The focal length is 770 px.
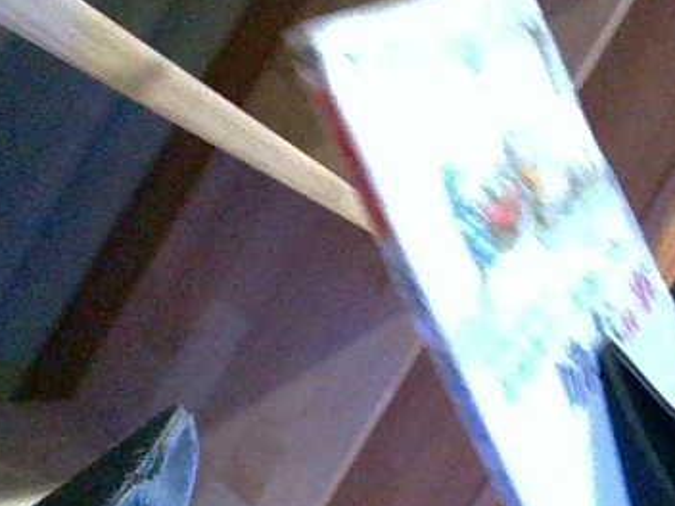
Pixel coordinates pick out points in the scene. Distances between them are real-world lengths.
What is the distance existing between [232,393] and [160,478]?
663 millimetres

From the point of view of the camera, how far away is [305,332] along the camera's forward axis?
72.0 cm

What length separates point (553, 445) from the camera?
0.764 feet

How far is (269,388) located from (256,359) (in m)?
0.031

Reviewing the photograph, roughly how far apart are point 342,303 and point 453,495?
0.220 meters

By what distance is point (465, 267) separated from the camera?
22.5 cm

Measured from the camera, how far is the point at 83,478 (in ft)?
0.283

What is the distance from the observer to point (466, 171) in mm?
240

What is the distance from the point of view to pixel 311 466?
0.696 meters

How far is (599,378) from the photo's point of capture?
0.262 m

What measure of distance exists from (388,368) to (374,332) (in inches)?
1.39

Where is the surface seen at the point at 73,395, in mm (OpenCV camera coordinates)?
(-272, 150, 828)

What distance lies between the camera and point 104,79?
0.246 m

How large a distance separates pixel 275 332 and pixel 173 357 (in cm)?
11.4

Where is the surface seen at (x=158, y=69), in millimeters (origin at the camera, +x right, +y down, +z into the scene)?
(-57, -59, 259)

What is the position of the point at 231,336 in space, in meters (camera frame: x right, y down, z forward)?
(-0.100, 0.081, 0.753)

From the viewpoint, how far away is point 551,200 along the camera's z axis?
27.6 cm

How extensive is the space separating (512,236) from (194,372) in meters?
0.562
